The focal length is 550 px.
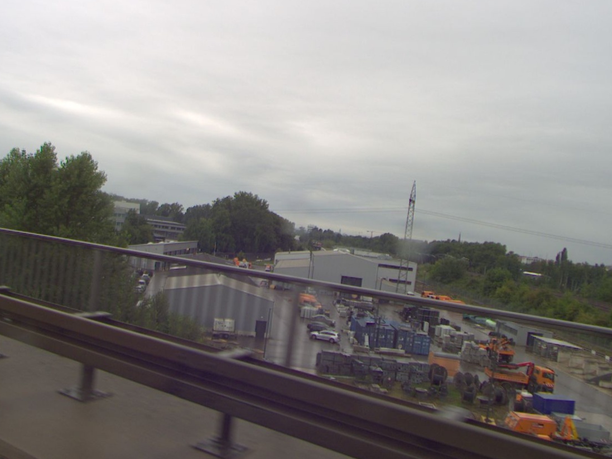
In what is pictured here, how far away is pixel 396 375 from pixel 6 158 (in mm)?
45637

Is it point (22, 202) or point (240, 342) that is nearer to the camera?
point (22, 202)

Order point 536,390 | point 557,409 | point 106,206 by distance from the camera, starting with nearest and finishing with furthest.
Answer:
point 106,206
point 557,409
point 536,390

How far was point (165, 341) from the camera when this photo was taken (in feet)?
193

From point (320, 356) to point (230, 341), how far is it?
36.5 ft

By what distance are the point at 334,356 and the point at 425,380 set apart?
10810mm

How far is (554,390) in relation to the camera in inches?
2554

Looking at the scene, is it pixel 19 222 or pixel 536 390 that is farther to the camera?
pixel 536 390

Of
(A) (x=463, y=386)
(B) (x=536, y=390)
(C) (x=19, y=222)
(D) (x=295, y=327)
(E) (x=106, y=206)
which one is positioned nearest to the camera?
(D) (x=295, y=327)

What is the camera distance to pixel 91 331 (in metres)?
37.9

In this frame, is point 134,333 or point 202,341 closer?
point 134,333

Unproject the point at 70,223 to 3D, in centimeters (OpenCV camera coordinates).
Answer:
(-1629, -37, 3687)

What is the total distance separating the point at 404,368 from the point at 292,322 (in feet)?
202

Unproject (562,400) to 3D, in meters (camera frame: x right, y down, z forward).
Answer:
(24.82, 16.09, 55.56)

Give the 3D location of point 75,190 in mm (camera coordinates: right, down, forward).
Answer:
(-15124, -2464, 34947)

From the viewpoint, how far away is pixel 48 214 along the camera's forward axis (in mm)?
34287

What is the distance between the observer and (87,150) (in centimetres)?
3789

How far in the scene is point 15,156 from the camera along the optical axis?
120 ft

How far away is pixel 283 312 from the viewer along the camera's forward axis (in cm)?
433

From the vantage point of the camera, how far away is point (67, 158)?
33858mm

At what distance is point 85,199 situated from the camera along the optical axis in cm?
3440

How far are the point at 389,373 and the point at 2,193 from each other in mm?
44490

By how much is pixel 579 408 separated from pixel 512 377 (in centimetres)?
726
